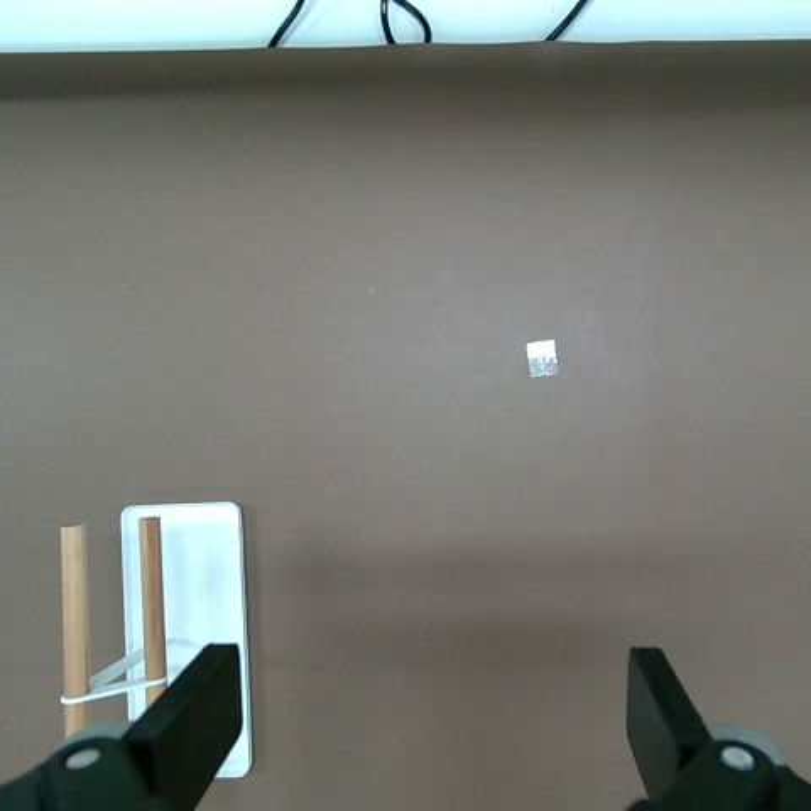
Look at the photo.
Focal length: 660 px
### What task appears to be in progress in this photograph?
The task appears to involve handling a white band looped around wooden pegs.

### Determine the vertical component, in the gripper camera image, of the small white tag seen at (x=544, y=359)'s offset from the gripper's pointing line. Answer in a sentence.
From the hand camera's perspective, the small white tag seen at (x=544, y=359) is offset from the gripper centerline by 2.9 inches up.

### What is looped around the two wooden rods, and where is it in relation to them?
A white band is wrapped around both of the wooden rods.

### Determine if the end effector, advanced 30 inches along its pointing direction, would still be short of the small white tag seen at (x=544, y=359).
no

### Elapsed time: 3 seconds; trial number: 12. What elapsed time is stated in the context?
The stated elapsed time is 3 seconds.

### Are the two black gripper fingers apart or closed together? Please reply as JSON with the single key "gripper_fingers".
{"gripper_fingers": "apart"}

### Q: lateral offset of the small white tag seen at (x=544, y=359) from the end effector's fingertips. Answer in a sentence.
I need to move sideways to line up with the small white tag seen at (x=544, y=359), and the move is 2.7 inches to the right.

